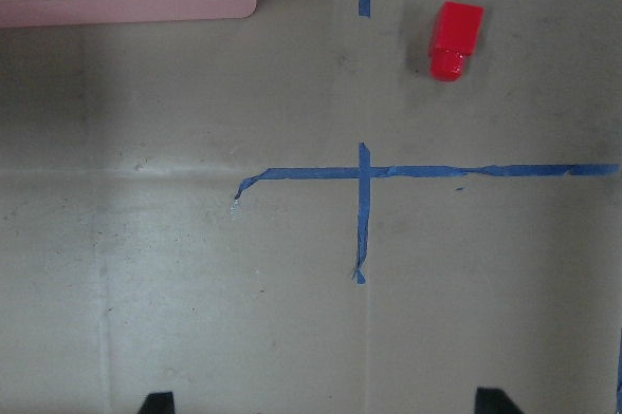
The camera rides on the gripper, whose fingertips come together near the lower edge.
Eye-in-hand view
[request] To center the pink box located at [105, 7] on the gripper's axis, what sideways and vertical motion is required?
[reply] About 153 millimetres left and 200 millimetres up.
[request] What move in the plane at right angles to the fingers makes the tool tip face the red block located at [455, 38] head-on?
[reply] 123 millimetres right and 179 millimetres up, roughly.
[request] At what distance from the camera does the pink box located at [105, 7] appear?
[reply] Close to 382 millimetres.
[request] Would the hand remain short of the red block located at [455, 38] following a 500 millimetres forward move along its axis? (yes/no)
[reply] no
